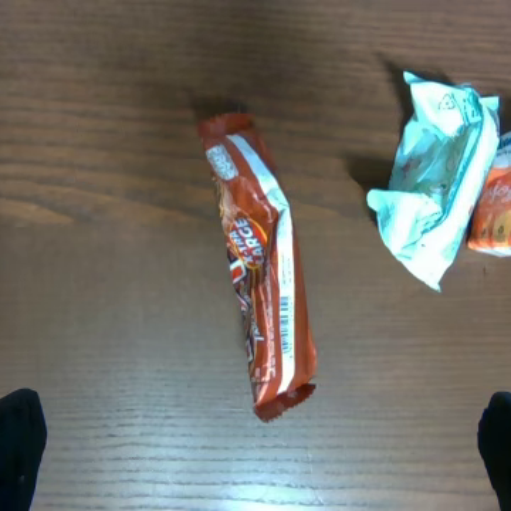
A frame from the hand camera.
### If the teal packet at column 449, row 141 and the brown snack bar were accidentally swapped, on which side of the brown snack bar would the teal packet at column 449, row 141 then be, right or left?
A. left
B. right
A

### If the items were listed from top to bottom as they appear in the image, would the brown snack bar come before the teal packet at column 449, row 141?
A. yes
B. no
B

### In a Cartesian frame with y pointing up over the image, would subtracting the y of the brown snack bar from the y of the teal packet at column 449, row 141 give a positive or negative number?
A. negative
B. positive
B

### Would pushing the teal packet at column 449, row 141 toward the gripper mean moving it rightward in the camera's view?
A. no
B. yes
A

